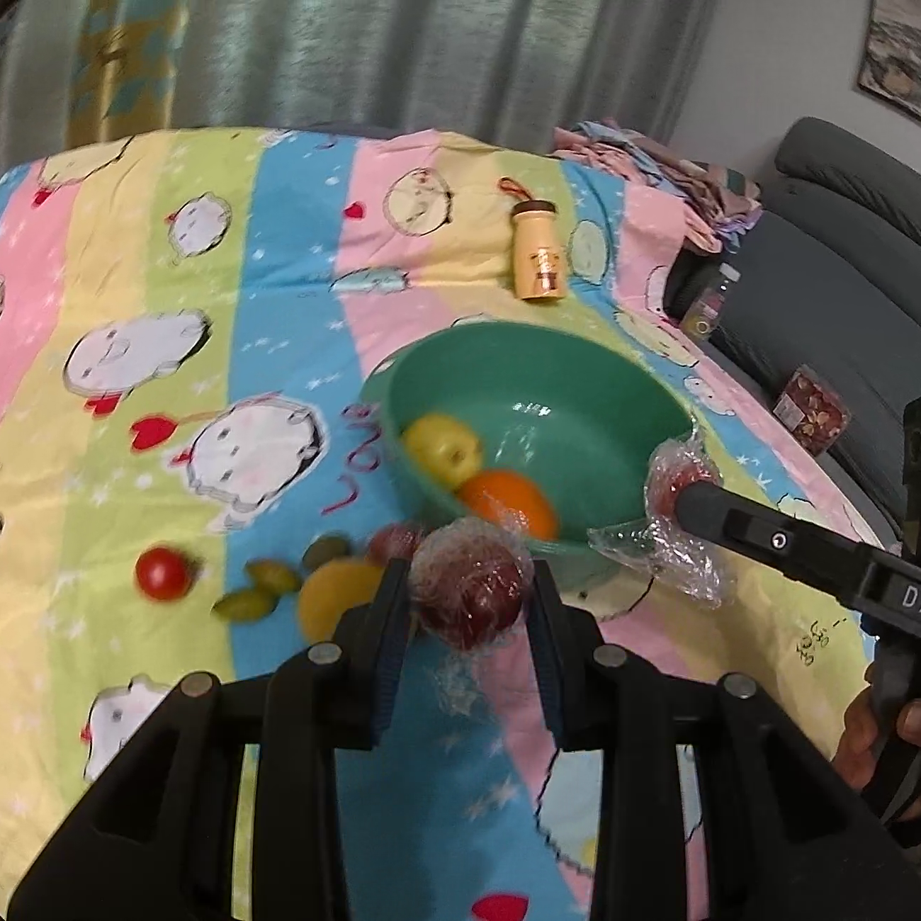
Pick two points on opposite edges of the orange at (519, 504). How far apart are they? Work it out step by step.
True span ≈ 5.6 cm
Edges: (467, 481), (556, 520)
Span in the image = √((556 - 467)² + (520 - 481)²) = 97 px
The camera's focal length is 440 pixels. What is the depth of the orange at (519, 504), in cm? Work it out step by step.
Distance = focal length × true span / span in the image = 440 × 5.6 / 97 = 25.4 cm
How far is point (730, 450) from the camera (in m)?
0.435
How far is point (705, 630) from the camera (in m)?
0.247
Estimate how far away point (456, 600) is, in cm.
10.1
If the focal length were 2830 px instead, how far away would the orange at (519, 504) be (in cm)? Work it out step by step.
Distance = focal length × true span / span in the image = 2830 × 5.6 / 97 = 163.4 cm
